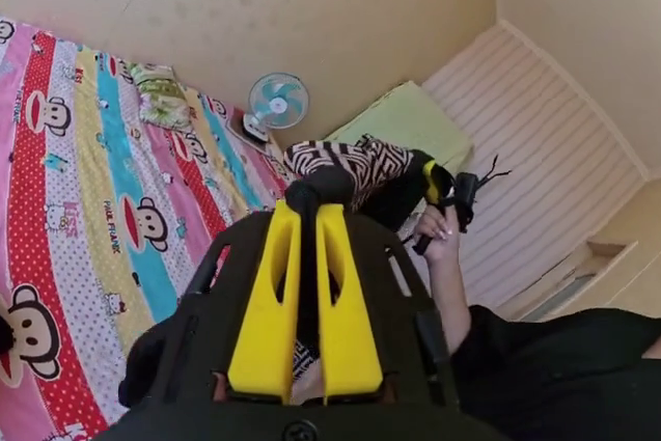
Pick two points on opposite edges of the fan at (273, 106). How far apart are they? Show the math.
True size ~ 31.0 cm
Edge pixels: (258, 81), (287, 128)
Apparent size = sqrt((287 - 258)**2 + (128 - 81)**2) = 55 px
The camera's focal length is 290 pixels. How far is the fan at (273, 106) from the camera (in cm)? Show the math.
Distance from the camera = focal length * true size / apparent size = 290 * 31.0 / 55 = 163.5 cm
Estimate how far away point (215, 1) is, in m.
1.125
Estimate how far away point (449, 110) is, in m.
2.322
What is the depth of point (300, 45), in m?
1.585
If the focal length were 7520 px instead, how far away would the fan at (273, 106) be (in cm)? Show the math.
Distance from the camera = focal length * true size / apparent size = 7520 * 31.0 / 55 = 4238.5 cm
